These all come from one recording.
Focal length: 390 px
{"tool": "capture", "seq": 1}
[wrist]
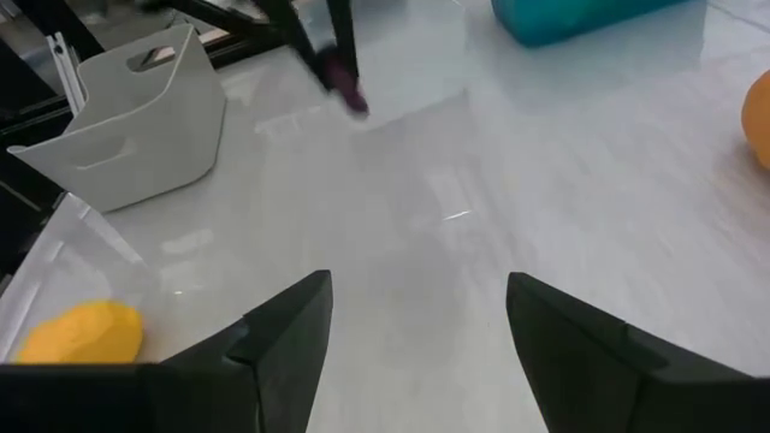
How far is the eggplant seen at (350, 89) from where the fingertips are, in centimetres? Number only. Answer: 13.5
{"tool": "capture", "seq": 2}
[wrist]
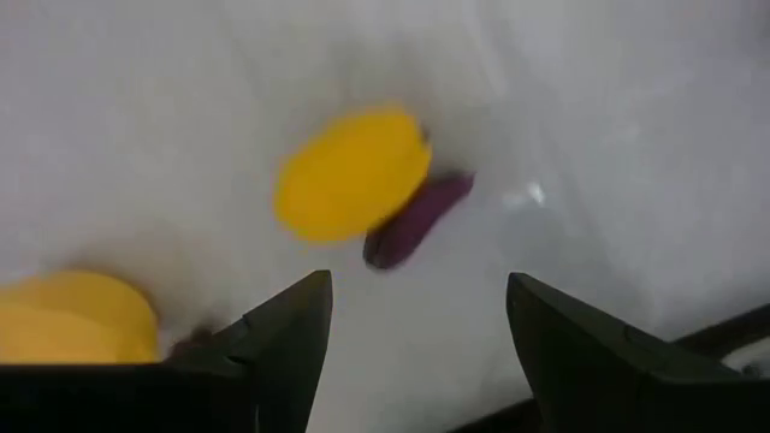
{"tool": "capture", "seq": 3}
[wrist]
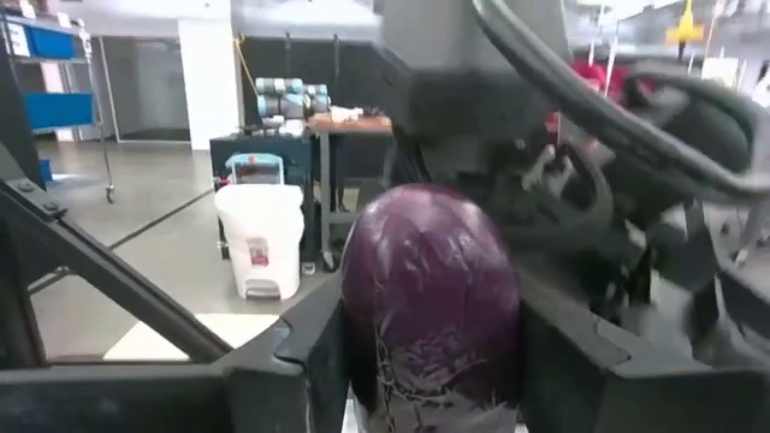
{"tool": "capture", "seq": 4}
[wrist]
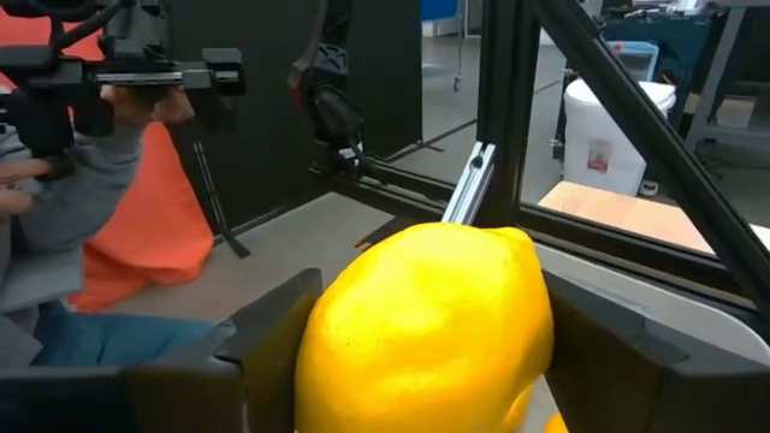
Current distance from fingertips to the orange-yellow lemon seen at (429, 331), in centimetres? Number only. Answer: 3.8
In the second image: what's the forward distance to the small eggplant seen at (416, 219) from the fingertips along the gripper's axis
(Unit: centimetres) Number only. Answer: 5.8
